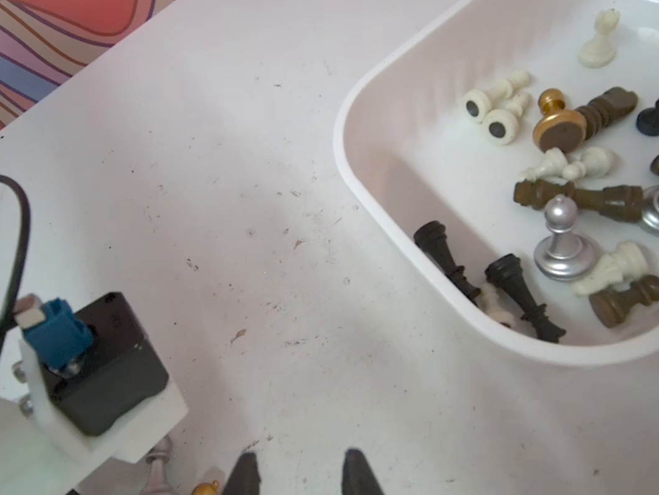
If your eyes travel up the frame, which of the white pawn @ (595, 54) or the silver pawn @ (566, 254) is the final one they meet?
the white pawn
To move the silver pawn @ (566, 254) to the centre of the picture, should it be slid right or left?
left
